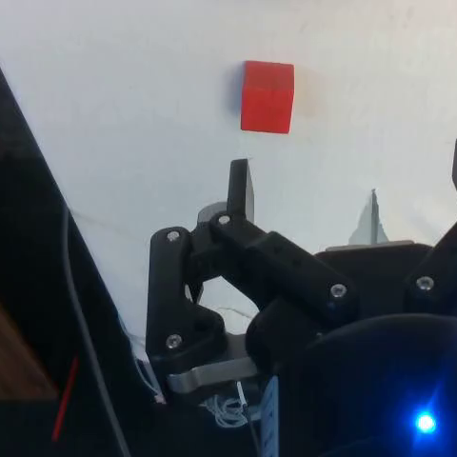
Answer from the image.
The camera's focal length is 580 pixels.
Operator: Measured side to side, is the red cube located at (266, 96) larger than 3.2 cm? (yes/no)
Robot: yes
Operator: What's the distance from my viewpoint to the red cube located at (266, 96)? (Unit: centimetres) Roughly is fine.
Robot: 54 cm
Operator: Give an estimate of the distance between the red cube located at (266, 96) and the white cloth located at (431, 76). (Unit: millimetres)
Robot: 172 mm
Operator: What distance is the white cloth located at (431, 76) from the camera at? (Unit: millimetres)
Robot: 584 mm
